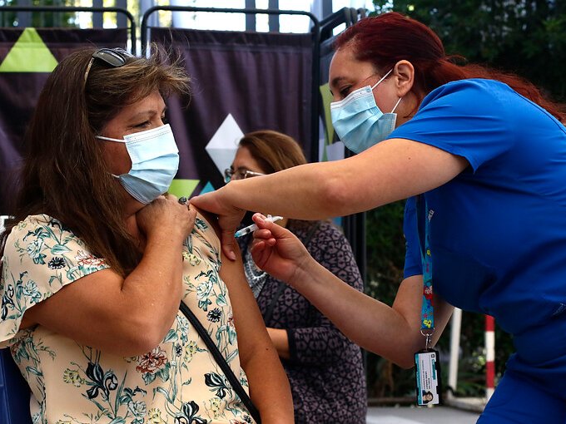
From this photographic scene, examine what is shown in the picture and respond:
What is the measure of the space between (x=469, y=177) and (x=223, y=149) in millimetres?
2707

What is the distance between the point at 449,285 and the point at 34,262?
2.82ft

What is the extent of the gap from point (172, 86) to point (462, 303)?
2.77 feet

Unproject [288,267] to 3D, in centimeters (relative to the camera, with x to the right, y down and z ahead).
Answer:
(1, 13, 205)

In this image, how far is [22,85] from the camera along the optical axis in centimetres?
417

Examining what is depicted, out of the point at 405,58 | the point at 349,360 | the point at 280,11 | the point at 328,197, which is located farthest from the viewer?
the point at 280,11

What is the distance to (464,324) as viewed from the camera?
6167 mm

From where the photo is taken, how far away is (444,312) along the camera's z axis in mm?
2030

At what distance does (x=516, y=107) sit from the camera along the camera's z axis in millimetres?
1634

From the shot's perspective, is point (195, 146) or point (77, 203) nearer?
point (77, 203)

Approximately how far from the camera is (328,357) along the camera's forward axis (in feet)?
9.31

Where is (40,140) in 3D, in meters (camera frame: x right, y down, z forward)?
(-0.54, -0.16, 1.91)

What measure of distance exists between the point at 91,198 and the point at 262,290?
4.06 ft

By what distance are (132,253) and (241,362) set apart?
373 mm

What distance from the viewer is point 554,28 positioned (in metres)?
5.88

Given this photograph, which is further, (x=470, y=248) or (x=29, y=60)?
(x=29, y=60)

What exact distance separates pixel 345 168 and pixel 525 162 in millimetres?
345

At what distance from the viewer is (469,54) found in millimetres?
6124

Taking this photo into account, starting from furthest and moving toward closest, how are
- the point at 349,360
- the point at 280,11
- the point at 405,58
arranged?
1. the point at 280,11
2. the point at 349,360
3. the point at 405,58

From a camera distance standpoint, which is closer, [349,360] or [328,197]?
[328,197]

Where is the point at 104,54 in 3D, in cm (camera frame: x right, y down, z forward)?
(-40, -35, 192)

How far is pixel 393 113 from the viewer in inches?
77.6

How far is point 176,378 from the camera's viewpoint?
5.84 ft
